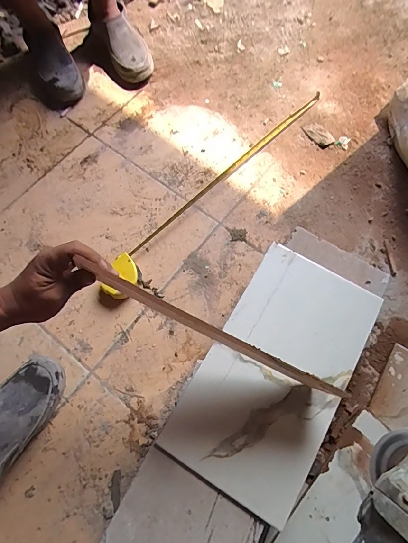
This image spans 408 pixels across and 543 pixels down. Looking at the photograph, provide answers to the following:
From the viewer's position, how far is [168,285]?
676 mm

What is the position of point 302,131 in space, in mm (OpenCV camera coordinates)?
(238, -339, 795)

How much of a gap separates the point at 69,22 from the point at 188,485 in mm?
1139

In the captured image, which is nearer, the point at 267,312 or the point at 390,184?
the point at 267,312

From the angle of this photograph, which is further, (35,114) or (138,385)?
(35,114)

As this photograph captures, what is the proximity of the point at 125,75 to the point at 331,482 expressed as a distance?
98.3cm

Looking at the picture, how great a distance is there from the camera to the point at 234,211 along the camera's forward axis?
0.74 m

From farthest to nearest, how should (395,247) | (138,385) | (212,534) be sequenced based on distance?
1. (395,247)
2. (138,385)
3. (212,534)

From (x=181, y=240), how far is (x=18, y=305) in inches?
15.16

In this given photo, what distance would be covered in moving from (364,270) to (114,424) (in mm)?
530

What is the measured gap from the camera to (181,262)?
69.2 cm

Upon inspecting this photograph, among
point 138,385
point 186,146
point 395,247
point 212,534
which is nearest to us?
point 212,534

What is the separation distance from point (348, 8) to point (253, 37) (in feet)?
0.93

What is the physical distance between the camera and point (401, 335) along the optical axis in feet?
2.06

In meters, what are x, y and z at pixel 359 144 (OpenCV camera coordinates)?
(0.364, -0.298, 0.772)

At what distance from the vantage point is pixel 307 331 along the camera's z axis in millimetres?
560

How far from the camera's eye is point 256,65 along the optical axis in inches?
34.57

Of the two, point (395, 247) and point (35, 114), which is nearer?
point (395, 247)

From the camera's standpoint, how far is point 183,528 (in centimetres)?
47.2

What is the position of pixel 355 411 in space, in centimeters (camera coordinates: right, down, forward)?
(26.9, 24.9, 58.7)

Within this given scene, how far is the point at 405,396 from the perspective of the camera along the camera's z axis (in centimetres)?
58.6

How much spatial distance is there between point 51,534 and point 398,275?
78.1 centimetres

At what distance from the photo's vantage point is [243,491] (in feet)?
1.58
